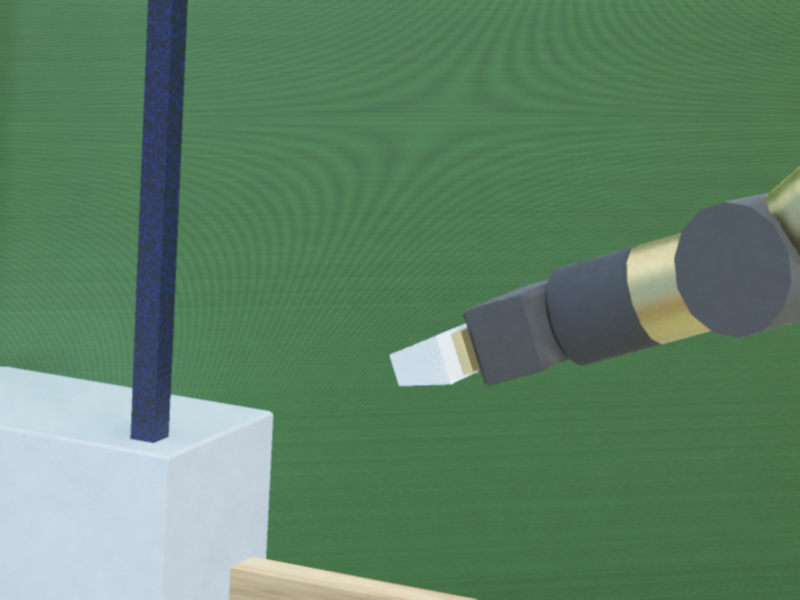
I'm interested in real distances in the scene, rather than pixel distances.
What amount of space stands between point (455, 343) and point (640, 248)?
11.1cm

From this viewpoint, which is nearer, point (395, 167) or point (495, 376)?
point (495, 376)

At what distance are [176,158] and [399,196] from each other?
0.633 m

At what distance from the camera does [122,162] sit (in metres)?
4.526

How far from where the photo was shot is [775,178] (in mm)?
4885

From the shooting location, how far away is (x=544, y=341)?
1717 mm

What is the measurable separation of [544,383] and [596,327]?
3.115m

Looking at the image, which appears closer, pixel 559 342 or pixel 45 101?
pixel 559 342

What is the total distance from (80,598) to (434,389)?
77.6 cm

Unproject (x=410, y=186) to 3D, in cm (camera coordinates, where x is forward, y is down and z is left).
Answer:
(468.3, -16.4, -1.5)

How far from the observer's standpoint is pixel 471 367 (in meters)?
1.726

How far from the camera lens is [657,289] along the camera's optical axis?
1.696 metres

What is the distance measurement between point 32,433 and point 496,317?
8.297 ft

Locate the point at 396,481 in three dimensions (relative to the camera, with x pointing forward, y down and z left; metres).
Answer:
(4.776, 0.267, 0.005)

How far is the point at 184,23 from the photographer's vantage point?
4.085 meters

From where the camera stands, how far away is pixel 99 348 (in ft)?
15.002

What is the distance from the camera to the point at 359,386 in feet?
15.495

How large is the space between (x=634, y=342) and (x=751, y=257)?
9.2 centimetres

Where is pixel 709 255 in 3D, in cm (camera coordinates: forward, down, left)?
(167.2, -2.3, -15.9)

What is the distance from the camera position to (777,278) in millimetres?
1649
